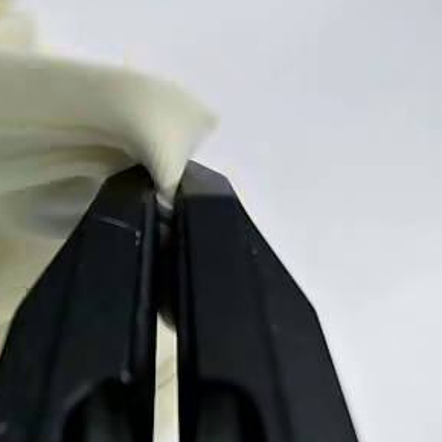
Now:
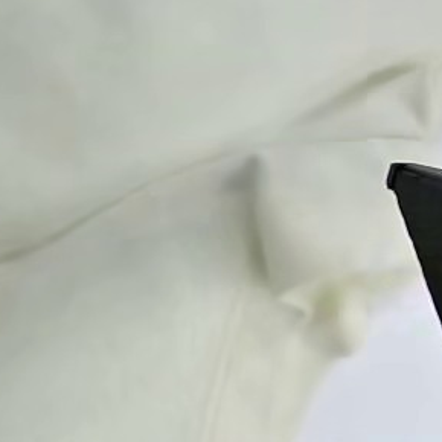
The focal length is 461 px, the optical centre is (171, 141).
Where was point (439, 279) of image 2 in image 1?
on the gripper
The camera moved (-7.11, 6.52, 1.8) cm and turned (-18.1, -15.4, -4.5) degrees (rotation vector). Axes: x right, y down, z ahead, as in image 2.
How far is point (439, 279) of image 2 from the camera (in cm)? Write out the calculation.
Same point in image 1: it moves with the camera, so can't triangulate
Estimated depth ≈ 8.2 cm
